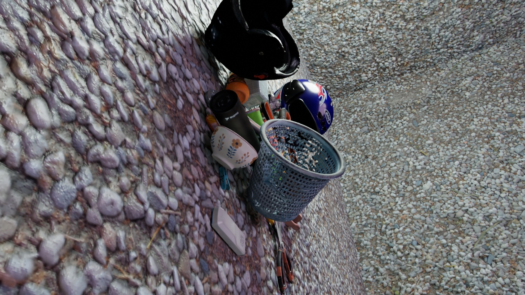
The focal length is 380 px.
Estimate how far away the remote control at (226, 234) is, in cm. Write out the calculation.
Opposite edges: (212, 211), (245, 253)
Real size across the view ≈ 11.0 cm
Size in pixels = √((245 - 212)² + (253 - 211)²) = 53 px
Depth = focal length × real size / size in pixels = 380 × 11.0 / 53 = 78.9 cm
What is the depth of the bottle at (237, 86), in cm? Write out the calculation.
Opposite edges: (227, 78), (249, 96)
Real size across the view ≈ 8.0 cm
Size in pixels = √((249 - 227)² + (96 - 78)²) = 28 px
Depth = focal length × real size / size in pixels = 380 × 8.0 / 28 = 108.6 cm
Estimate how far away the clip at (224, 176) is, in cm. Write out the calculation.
Opposite edges: (221, 166), (226, 190)
Real size across the view ≈ 5.6 cm
Size in pixels = √((226 - 221)² + (190 - 166)²) = 25 px
Depth = focal length × real size / size in pixels = 380 × 5.6 / 25 = 85.1 cm
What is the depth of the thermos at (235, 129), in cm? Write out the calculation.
Opposite edges: (229, 89), (233, 169)
Real size across the view ≈ 19.7 cm
Size in pixels = √((233 - 229)² + (169 - 89)²) = 80 px
Depth = focal length × real size / size in pixels = 380 × 19.7 / 80 = 93.6 cm
